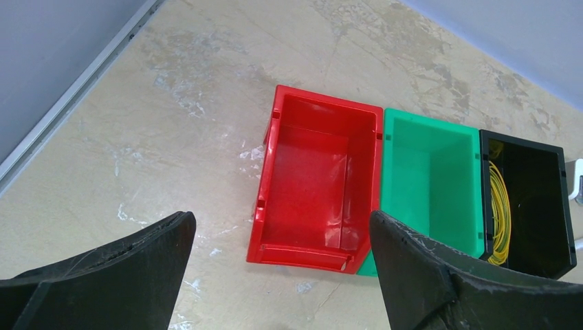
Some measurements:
Which way should the camera turn, left or right, for the green bin at (432, 174) to leave the frame before whatever is at the centre of the current view does?
left
Would the black bin at (529, 161) be on the right or left hand side of a person looking over the camera's shoulder?
right
